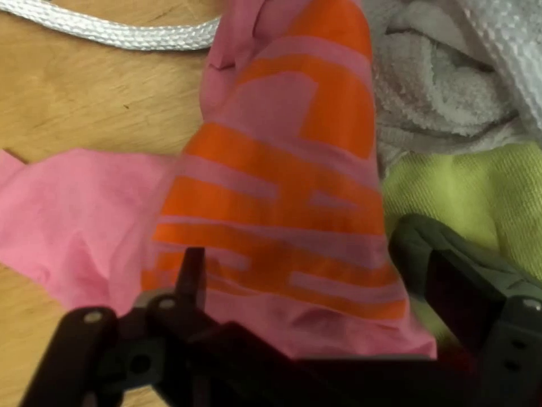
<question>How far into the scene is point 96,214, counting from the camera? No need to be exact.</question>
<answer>Relative to the camera, point 96,214 sits at a depth of 22 cm.</answer>
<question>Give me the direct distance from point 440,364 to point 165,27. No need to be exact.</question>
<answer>The real-world distance between point 440,364 and point 165,27 is approximately 22 cm.</answer>
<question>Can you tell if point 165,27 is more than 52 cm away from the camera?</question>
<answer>No</answer>
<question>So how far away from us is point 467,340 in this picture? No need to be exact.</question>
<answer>Point 467,340 appears at a camera distance of 14 cm.</answer>
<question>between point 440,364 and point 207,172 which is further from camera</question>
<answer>Of point 440,364 and point 207,172, the one sitting further away is point 207,172.</answer>
